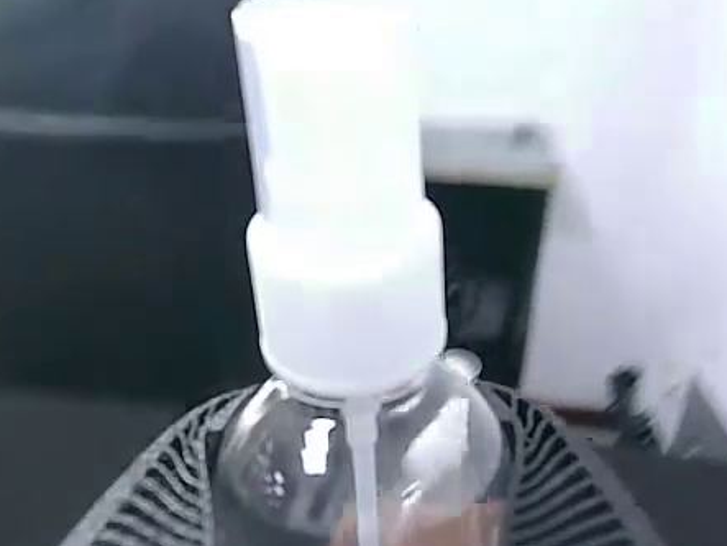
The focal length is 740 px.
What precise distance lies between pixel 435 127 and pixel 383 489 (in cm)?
203.6

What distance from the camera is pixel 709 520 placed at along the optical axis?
44.7 cm

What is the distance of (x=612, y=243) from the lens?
1.899 metres

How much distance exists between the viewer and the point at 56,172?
0.741 metres

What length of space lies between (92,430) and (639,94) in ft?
5.326

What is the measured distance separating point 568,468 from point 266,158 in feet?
0.189

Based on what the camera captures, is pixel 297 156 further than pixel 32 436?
No

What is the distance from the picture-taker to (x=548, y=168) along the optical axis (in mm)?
1716

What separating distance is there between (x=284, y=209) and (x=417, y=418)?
0.036 metres

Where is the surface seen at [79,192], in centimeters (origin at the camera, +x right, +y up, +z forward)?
(-27.9, 7.9, 75.0)

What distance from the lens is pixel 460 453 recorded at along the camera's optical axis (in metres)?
0.106

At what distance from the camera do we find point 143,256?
0.783 metres

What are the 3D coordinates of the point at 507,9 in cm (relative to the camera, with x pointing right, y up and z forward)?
(37.0, 67.6, 189.6)

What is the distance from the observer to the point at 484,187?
5.833 feet

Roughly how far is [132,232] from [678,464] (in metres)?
0.551

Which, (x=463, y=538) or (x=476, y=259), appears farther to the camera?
(x=476, y=259)

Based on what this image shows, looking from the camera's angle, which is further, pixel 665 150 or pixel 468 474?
pixel 665 150

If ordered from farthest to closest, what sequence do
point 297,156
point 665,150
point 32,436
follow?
point 665,150
point 32,436
point 297,156

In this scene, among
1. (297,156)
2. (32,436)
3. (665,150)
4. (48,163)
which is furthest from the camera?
(665,150)

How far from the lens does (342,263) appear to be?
93mm

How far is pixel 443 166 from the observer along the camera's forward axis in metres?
1.724

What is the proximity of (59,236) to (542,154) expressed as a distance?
51.51 inches

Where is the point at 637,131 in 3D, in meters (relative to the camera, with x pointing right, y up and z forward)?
(0.676, 0.348, 1.813)
